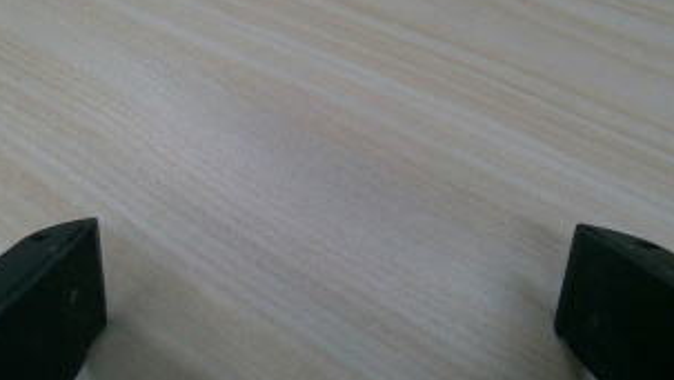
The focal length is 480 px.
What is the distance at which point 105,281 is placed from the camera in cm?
9.6

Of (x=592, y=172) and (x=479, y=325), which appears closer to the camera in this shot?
(x=479, y=325)

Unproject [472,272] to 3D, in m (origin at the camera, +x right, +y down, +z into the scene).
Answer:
(0.029, 0.018, 0.108)

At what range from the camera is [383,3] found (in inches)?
5.66

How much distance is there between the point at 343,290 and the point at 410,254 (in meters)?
0.017

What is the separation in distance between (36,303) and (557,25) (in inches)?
5.77

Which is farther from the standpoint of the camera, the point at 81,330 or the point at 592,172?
the point at 592,172

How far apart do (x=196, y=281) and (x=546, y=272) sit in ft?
0.247

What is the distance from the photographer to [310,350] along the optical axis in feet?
0.316

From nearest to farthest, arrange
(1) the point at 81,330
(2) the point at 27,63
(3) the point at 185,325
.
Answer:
1. (1) the point at 81,330
2. (3) the point at 185,325
3. (2) the point at 27,63

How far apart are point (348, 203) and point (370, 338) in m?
0.031

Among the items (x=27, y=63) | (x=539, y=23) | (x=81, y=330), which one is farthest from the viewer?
(x=539, y=23)

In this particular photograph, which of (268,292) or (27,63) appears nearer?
(268,292)

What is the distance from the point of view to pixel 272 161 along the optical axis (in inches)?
4.55

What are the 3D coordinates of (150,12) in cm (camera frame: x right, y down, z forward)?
(-5.4, -5.1, 13.4)

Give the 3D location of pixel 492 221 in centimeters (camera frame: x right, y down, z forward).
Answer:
(3.5, 0.7, 11.4)

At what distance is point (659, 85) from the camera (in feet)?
0.453

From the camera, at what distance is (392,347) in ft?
0.322

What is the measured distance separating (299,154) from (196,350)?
5.1 centimetres

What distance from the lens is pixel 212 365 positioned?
93 mm

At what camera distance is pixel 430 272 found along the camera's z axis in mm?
107

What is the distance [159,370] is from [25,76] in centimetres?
8.6

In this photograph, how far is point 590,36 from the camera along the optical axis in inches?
5.69
